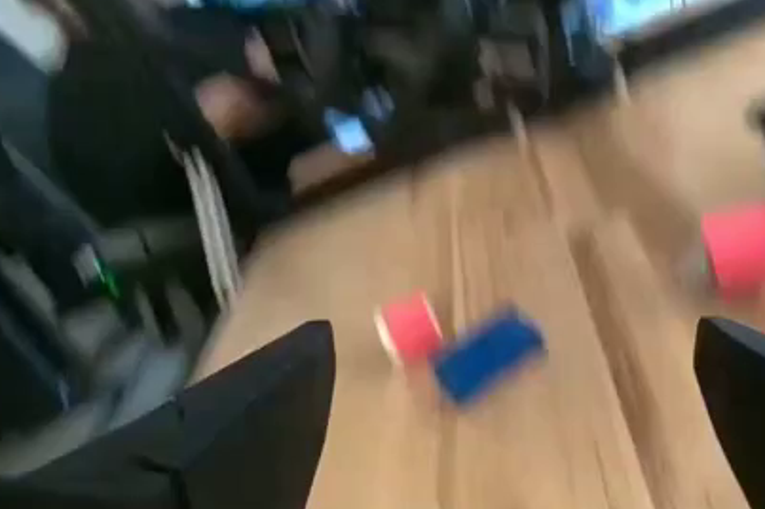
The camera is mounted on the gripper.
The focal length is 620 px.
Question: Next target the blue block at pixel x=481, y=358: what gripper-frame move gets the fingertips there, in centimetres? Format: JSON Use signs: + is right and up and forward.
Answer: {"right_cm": -0.4, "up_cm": -13.2, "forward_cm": 20.8}

